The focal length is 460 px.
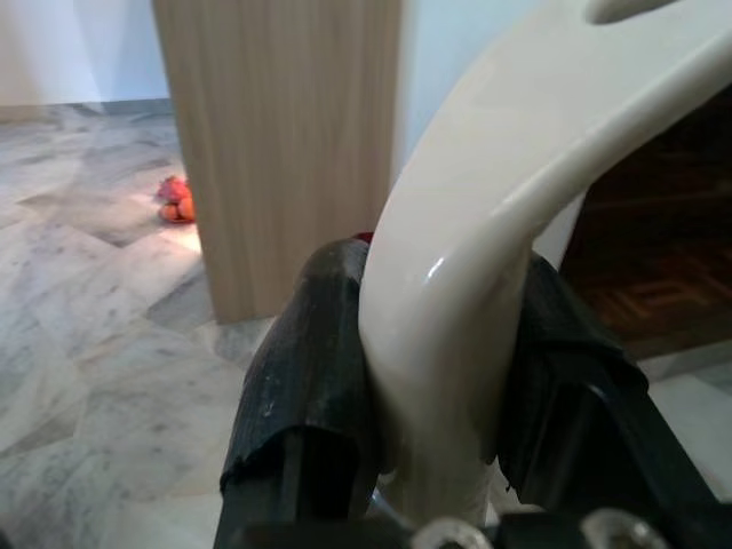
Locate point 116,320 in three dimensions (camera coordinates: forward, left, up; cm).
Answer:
(123.9, 67.7, -14.7)

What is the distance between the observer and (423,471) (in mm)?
68

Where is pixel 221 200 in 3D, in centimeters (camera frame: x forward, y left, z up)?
(102.3, 32.5, 14.4)

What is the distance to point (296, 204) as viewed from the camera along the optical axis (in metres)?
1.08

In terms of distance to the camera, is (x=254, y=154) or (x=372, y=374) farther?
(x=254, y=154)

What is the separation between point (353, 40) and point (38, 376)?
1.03 meters

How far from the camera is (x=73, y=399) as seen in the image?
1.02 metres

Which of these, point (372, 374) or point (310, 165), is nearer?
point (372, 374)

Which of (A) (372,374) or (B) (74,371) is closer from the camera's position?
(A) (372,374)

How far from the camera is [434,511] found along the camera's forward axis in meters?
0.07

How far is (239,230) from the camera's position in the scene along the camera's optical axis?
1077mm

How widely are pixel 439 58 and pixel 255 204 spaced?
49.5 cm

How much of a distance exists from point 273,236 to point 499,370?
1081 mm

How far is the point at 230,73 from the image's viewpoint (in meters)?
0.89

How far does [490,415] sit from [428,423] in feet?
0.04

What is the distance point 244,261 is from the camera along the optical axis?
1133 millimetres

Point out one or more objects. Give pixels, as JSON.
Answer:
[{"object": "dustpan", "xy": [480, 286]}]

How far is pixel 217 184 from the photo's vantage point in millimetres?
1000
